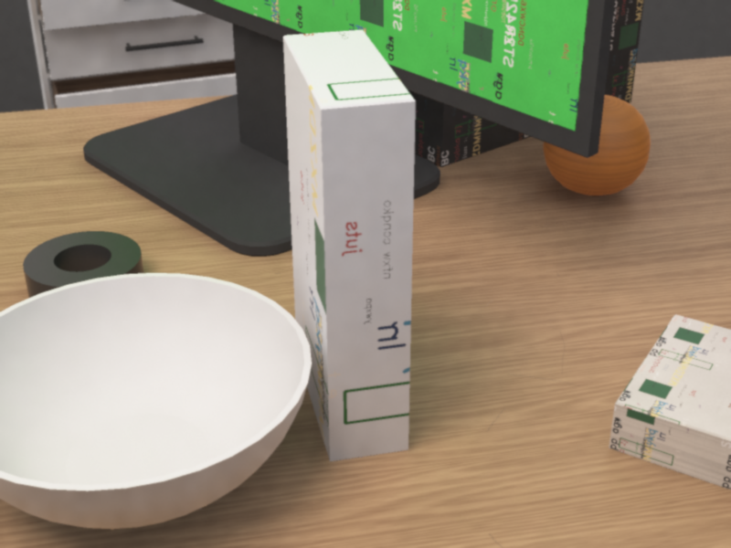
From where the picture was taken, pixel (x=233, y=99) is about 85 cm away.
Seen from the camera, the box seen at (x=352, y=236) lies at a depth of 43 cm.
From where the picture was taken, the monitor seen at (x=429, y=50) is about 58 cm away.
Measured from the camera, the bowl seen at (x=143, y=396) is 52 cm away.
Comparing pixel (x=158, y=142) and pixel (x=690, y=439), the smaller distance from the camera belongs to pixel (x=690, y=439).
